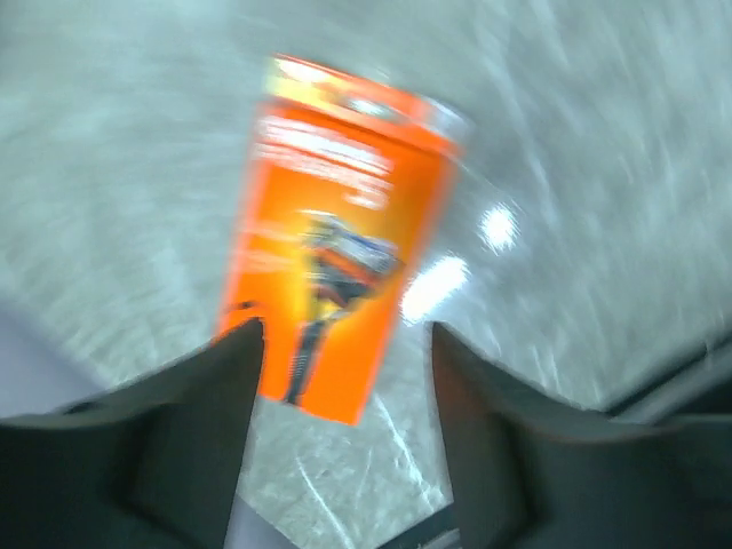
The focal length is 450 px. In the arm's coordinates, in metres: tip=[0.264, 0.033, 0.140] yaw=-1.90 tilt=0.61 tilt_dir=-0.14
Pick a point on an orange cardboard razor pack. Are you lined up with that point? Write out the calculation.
Orange cardboard razor pack: at (349, 168)
Where the gripper would land if it went straight down: (381, 254)
Gap right in the picture ≈ -0.018 m
Gap up in the picture ≈ 0.047 m
Picture right, in the arm's axes = (cos(yaw), sin(yaw)) = (cos(-1.90), sin(-1.90)) = (-0.323, -0.946)
Picture up, in the arm's axes = (-sin(yaw), cos(yaw)) = (0.946, -0.323)
Move = gap right * picture right + gap up * picture up = -0.018 * (-0.323, -0.946) + 0.047 * (0.946, -0.323) = (0.050, 0.002) m
Target = tip + move = (0.264, 0.033) + (0.050, 0.002) = (0.314, 0.035) m
Distance to move = sqrt(0.050^2 + 0.002^2) = 0.050 m
Lined up (within 0.02 m)? 0.050 >= 0.02, so no
